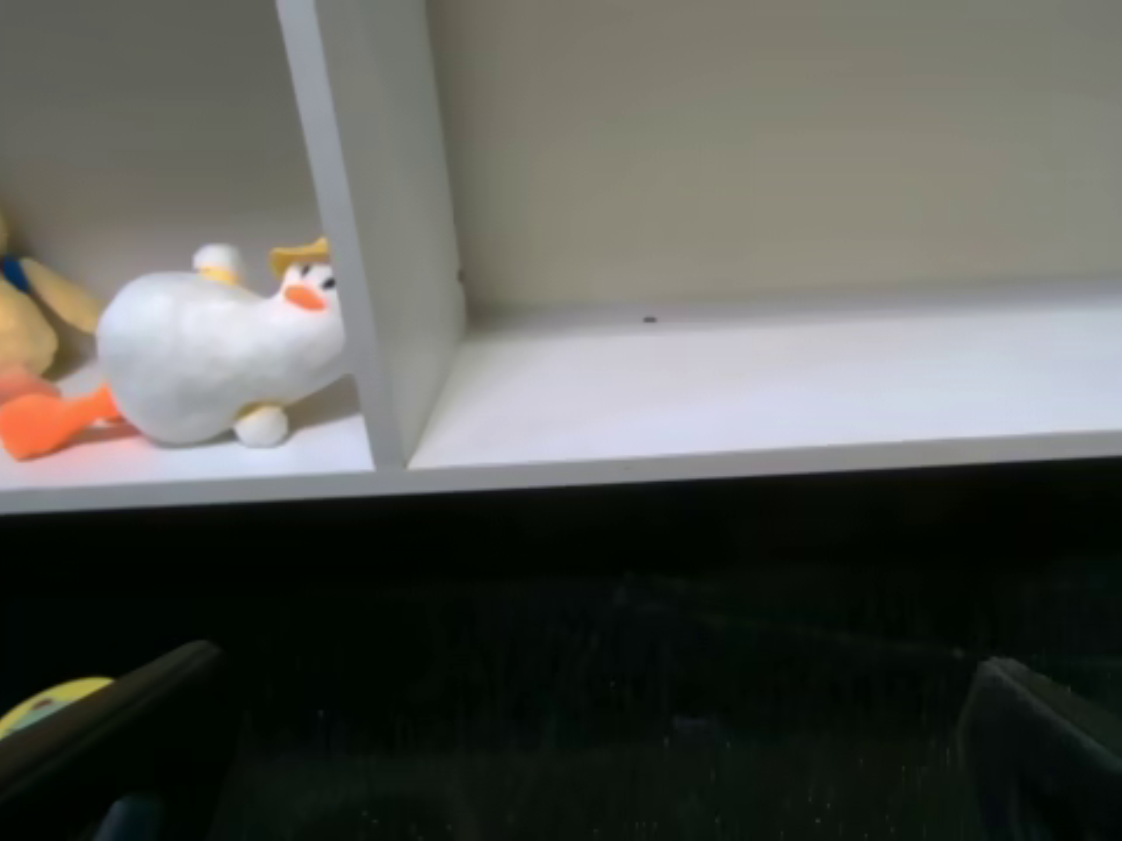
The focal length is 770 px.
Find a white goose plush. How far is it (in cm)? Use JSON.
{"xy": [216, 353], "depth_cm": 31.7}
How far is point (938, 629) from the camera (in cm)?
33.4
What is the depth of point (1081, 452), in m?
0.316
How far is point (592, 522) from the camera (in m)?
0.419
